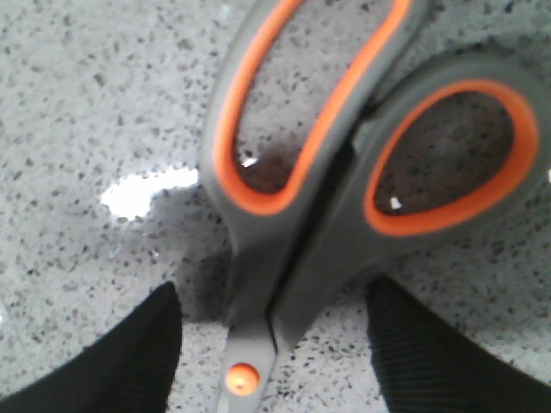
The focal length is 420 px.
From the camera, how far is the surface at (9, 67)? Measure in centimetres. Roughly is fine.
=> 11 centimetres
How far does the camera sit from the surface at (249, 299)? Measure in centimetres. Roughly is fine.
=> 11 centimetres
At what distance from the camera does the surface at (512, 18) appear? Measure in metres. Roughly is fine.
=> 0.09 metres
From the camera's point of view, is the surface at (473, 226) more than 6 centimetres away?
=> Yes
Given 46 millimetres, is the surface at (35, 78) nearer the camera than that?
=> No
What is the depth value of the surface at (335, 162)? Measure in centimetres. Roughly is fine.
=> 10 centimetres
